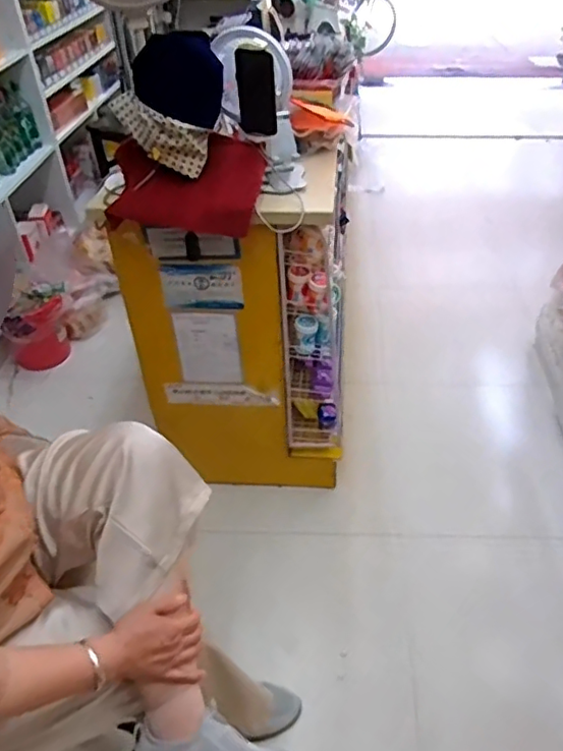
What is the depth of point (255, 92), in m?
1.147
